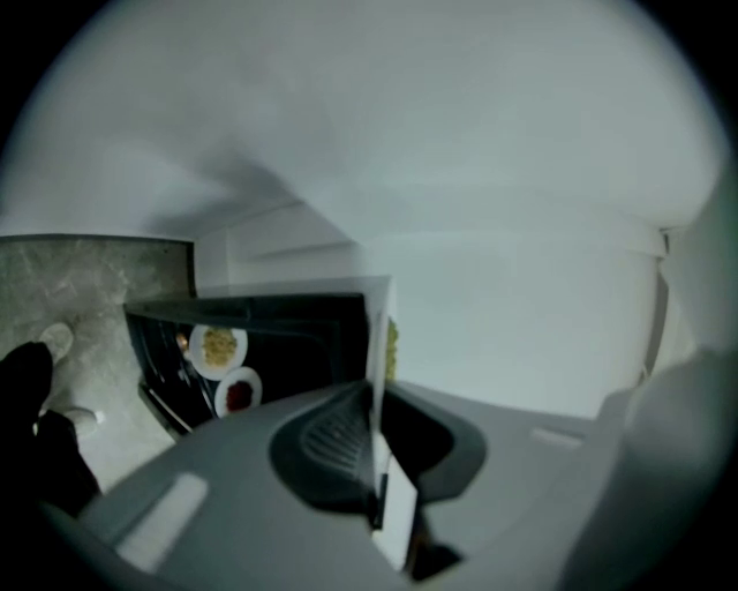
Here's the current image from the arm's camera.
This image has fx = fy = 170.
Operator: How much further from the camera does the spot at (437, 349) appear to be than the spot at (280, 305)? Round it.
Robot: The gap is 37 cm.
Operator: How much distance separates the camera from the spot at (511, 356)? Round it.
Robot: 46 cm.
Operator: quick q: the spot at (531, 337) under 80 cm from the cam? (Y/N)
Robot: Y
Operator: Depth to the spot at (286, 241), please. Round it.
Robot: 54 cm.
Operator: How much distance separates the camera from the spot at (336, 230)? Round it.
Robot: 50 cm or so.
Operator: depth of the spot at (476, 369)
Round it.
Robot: Roughly 49 cm.
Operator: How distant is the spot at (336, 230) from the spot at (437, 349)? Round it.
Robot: 48 cm
